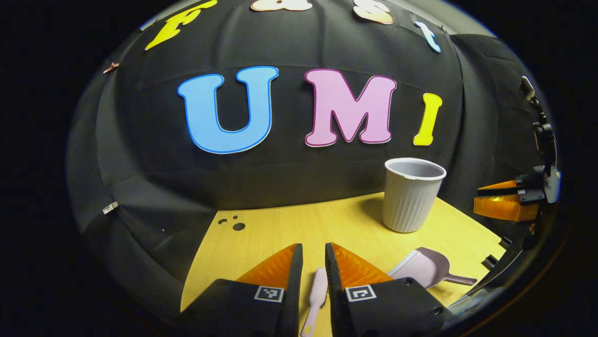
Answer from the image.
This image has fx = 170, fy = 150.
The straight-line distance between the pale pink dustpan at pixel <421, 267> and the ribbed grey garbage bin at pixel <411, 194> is 0.25 meters.
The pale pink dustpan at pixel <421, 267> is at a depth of 0.28 meters.
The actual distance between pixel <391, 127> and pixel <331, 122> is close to 0.23 meters.
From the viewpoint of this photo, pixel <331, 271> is 0.10 meters away.
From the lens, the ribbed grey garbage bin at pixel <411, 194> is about 0.36 meters away.
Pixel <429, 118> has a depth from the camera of 0.51 meters.
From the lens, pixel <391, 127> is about 0.52 meters away.
